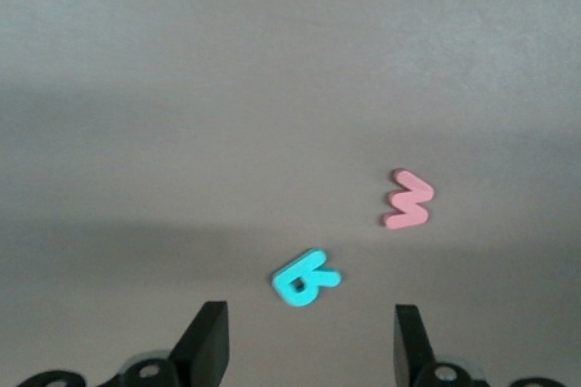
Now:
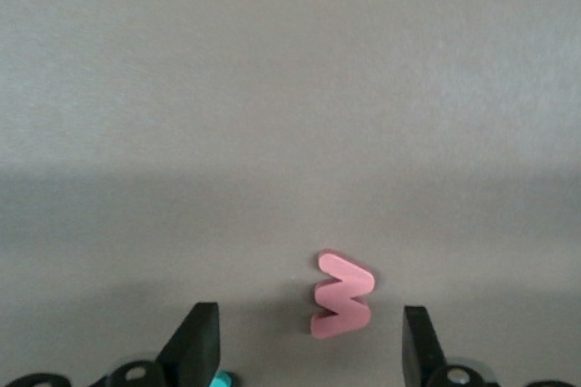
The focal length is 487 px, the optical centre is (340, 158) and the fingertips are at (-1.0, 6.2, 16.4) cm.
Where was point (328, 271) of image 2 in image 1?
[403, 183]
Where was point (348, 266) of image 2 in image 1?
[417, 180]
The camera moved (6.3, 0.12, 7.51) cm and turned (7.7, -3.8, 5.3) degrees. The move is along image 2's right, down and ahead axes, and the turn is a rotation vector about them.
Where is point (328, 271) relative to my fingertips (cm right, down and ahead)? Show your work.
In image 1: (403, 183)
Lens distortion: small
Corrected for the turn = (403, 183) rotated by (-7.7, 3.8, -5.3) degrees = (443, 242)
Parallax in x = 443 - 328 = 115 px
Pixels from centre = 443 - 340 = 103 px
Depth = (focal length × move right - pixels from centre × move ahead) / parallax = (487 × 6.3 - 103 × 7.51) / 115 = (3068.1 - 773.53) / 115 = 2294.57 / 115 = 20.0 cm
Right of the camera = (x - centre x) × depth / focal length = (328 - 340) × 20.0 / 487 = -0.5 cm
Down from the camera = (y - centre y) × depth / focal length = (271 - 158) × 20.0 / 487 = 4.6 cm
Offset = (right, down, depth) - fingertips = (-0.5, 4.6, 20.0) - (-1.0, 6.2, 16.4) = (0.5, -1.6, 3.6) cm
Between the fingers? no
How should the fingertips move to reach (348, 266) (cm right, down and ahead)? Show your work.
In image 1: (417, 180)
Lens distortion: small
Corrected for the turn = (417, 180) rotated by (-7.7, 3.8, -5.3) degrees = (457, 238)
Parallax in x = 457 - 348 = 109 px
Pixels from centre = 457 - 340 = 117 px
Depth = (focal length × move right - pixels from centre × move ahead) / parallax = (487 × 6.3 - 117 × 7.51) / 109 = (3068.1 - 878.67) / 109 = 2189.43 / 109 = 20.1 cm
Right of the camera = (x - centre x) × depth / focal length = (348 - 340) × 20.1 / 487 = 0.3 cm
Down from the camera = (y - centre y) × depth / focal length = (266 - 158) × 20.1 / 487 = 4.5 cm
Offset = (right, down, depth) - fingertips = (0.3, 4.5, 20.1) - (-1.0, 6.2, 16.4) = (1.3, -1.7, 3.7) cm
Between the fingers? no
